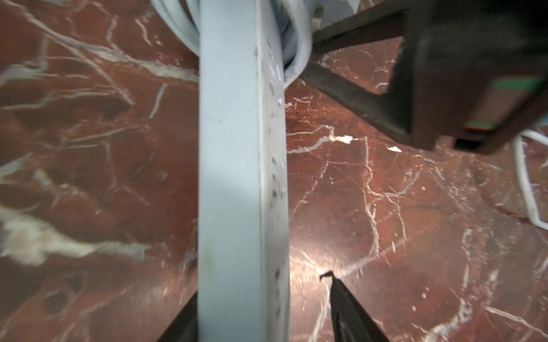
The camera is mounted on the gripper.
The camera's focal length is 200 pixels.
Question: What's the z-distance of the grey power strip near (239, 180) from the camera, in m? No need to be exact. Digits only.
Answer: 0.07

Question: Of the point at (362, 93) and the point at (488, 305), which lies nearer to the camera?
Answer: point at (362, 93)

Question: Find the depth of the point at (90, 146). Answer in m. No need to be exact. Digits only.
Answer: 0.11

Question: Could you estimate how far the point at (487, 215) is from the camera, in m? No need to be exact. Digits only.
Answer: 0.22

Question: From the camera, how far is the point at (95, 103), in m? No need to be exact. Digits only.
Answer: 0.11

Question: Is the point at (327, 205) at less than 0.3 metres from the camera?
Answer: Yes.

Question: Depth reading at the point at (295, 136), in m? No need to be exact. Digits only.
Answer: 0.15

